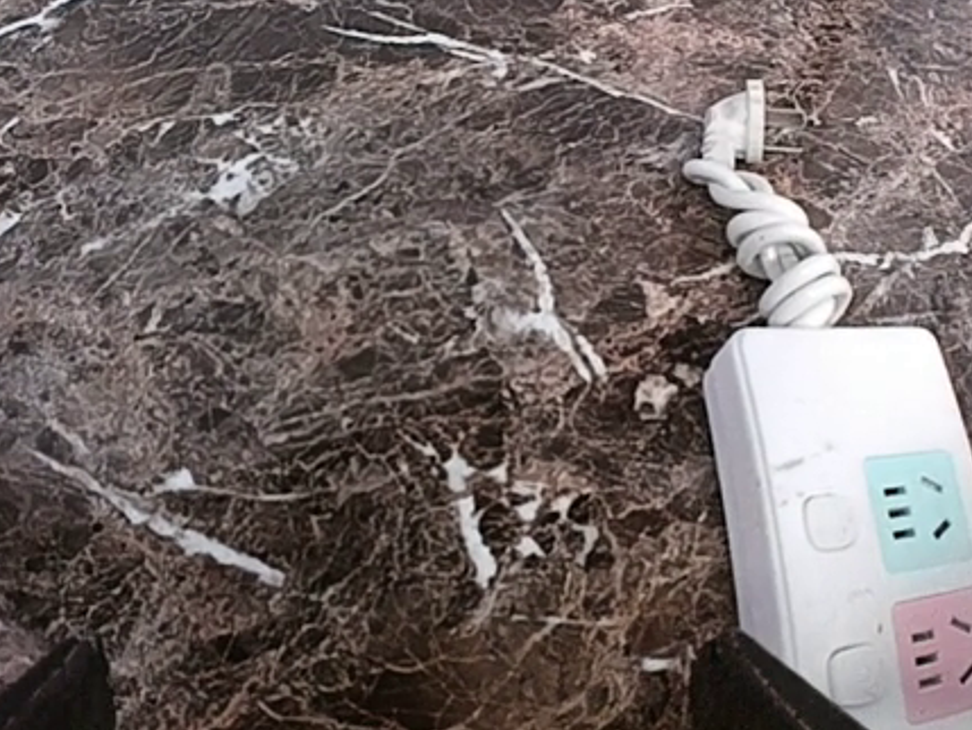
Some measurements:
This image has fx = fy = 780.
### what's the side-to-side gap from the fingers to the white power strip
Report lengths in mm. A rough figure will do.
119 mm right to line up with the white power strip.

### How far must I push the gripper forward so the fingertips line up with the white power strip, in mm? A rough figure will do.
About 62 mm.

